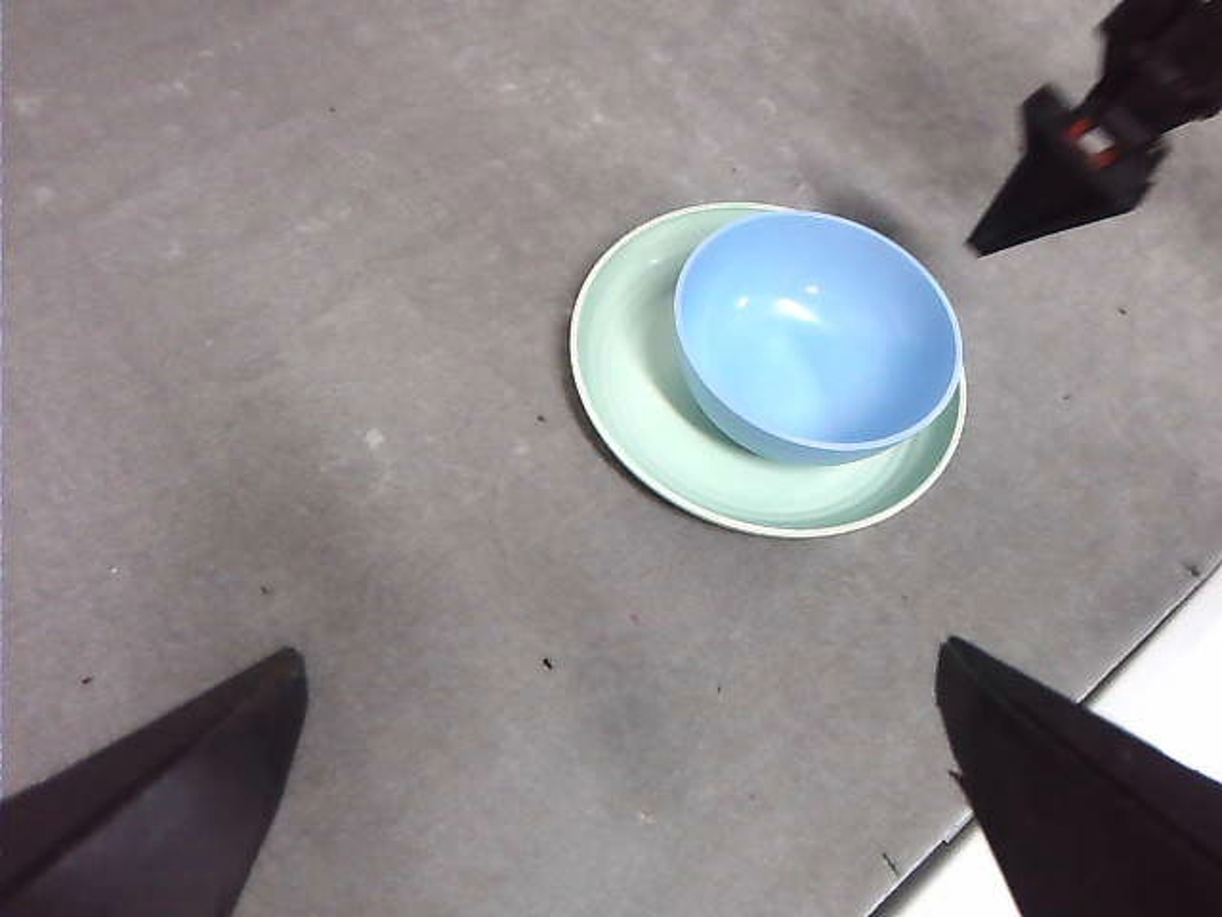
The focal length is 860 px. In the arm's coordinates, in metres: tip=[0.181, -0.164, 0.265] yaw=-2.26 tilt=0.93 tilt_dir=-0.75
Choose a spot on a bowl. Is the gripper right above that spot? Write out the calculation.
Bowl: at (816, 323)
Spot straight below the gripper: (574, 890)
Error right in the picture ~ 0.119 m
Error up in the picture ~ 0.268 m
Picture right, in the arm's axes = (cos(yaw), sin(yaw)) = (cos(-2.26), sin(-2.26)) = (-0.636, -0.772)
Picture up, in the arm's axes = (-sin(yaw), cos(yaw)) = (0.772, -0.636)
Move = error right * picture right + error up * picture up = 0.119 * (-0.636, -0.772) + 0.268 * (0.772, -0.636) = (0.131, -0.262) m
Goal = tip + move = (0.181, -0.164) + (0.131, -0.262) = (0.312, -0.426) m
Distance to move = sqrt(0.131**2 + (-0.262)**2) = 0.293 m
Lined up (within 0.02 m)? 0.293 >= 0.02, so no
